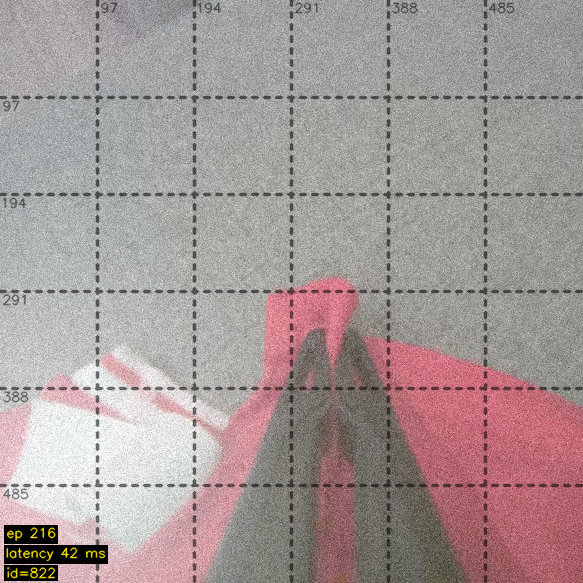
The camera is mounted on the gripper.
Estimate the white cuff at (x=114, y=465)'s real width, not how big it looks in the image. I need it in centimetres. Around 2.1 cm across.
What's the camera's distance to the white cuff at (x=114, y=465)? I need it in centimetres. 9.8 cm from the camera.
